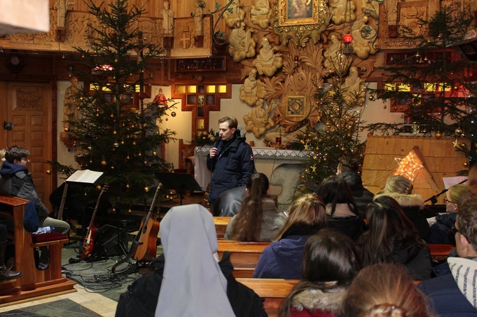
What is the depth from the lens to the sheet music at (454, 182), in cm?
606.2
